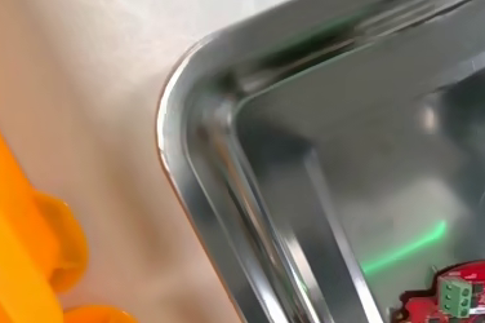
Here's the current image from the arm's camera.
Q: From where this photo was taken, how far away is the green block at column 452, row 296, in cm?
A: Depth: 24.1 cm.
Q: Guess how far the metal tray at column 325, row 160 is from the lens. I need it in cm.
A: I'd estimate 22.6 cm.
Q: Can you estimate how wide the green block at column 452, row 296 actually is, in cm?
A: Approximately 1.5 cm.
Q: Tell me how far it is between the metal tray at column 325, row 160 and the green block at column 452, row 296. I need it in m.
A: Around 0.089 m.
